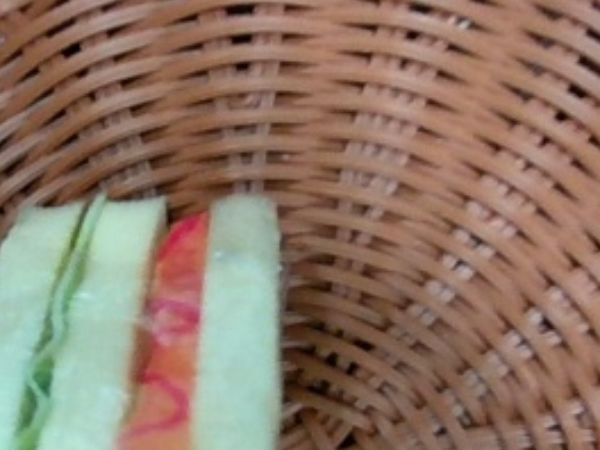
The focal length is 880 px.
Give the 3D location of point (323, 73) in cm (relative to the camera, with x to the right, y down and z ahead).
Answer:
(0.3, -2.6, 16.4)

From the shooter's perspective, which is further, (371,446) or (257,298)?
(371,446)

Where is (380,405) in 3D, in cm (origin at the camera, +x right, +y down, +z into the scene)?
(1.5, 3.4, 16.7)

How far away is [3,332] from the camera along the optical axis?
131 mm

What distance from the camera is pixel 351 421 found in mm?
167

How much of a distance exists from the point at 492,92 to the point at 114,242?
2.79 inches

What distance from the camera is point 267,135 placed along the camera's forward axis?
0.542 ft

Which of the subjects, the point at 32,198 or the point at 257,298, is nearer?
the point at 257,298

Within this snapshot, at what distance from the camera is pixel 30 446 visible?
0.386 ft

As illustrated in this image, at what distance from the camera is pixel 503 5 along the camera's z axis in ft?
0.536

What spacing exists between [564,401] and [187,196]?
3.09 inches

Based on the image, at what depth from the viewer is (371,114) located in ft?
0.545

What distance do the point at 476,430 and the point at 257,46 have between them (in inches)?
3.18

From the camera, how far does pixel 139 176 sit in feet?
0.538

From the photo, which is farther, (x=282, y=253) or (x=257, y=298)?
(x=282, y=253)

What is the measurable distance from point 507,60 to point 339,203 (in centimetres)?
3.7

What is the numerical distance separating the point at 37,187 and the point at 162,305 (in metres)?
0.044

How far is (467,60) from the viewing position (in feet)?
0.538

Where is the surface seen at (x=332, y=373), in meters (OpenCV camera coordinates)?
(0.006, 0.028, 0.167)

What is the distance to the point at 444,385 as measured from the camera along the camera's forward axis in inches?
6.66

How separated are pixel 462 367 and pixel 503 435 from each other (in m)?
0.015
